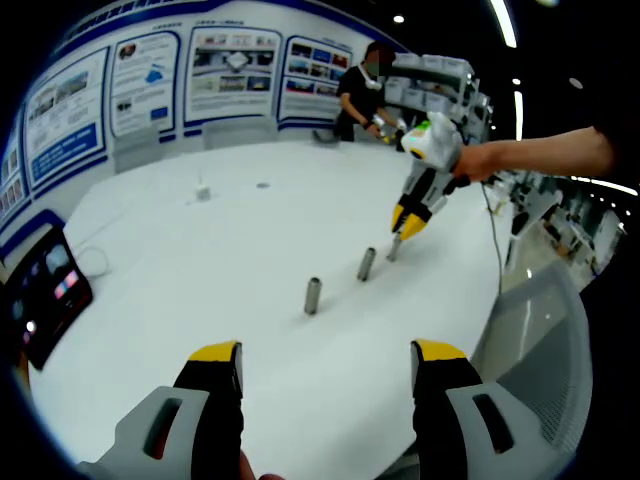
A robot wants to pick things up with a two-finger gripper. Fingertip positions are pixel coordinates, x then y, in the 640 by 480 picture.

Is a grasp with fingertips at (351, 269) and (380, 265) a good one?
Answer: Yes

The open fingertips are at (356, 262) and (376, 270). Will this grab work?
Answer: Yes

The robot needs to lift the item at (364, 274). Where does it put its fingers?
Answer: [[354, 262], [377, 271]]

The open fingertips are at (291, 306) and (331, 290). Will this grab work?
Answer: Yes

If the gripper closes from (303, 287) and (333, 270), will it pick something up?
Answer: No

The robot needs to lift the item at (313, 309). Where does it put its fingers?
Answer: [[297, 296], [328, 301]]

